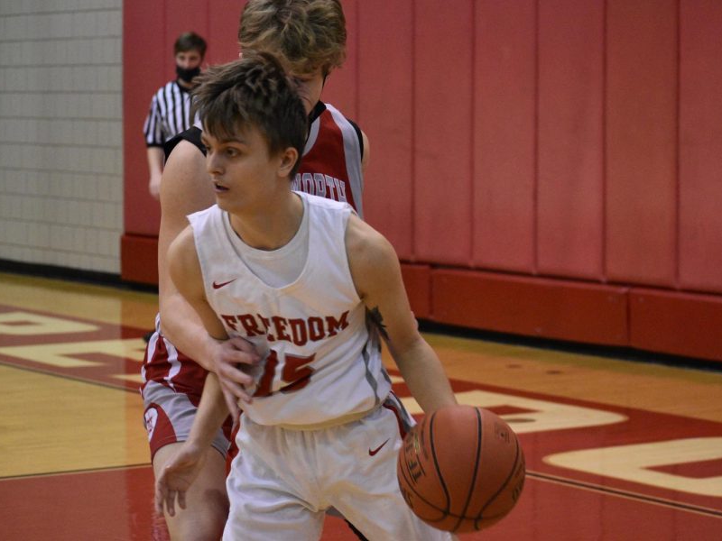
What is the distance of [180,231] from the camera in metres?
5.56

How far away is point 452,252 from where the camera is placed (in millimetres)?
16328

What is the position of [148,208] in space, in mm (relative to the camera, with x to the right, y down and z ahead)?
(-1643, -478, 20673)

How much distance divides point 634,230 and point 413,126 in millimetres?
2586

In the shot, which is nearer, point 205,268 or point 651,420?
point 205,268

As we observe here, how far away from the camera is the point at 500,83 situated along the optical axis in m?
15.6

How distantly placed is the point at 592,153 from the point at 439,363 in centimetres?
980

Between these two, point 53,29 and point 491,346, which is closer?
point 491,346

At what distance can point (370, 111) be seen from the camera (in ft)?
56.1

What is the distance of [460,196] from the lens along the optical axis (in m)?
16.2

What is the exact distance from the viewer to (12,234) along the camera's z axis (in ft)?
77.9

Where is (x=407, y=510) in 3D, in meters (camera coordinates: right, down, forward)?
(0.09, 0.45, 5.05)

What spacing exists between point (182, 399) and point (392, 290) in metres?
1.02

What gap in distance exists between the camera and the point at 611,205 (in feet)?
48.1

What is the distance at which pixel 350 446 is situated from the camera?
501 centimetres

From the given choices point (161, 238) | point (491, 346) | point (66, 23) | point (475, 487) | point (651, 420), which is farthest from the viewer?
point (66, 23)

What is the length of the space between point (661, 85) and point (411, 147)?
2945mm

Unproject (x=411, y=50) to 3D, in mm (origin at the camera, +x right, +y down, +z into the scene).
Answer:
(310, -1365, 16545)

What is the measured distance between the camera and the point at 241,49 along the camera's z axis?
17.8 ft

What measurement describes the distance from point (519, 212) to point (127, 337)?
2.49m

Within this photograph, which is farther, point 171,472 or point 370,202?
point 370,202

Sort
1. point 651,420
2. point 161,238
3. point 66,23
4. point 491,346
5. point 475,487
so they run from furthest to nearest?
point 66,23 > point 491,346 > point 651,420 > point 161,238 > point 475,487

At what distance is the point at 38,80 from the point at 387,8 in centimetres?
691
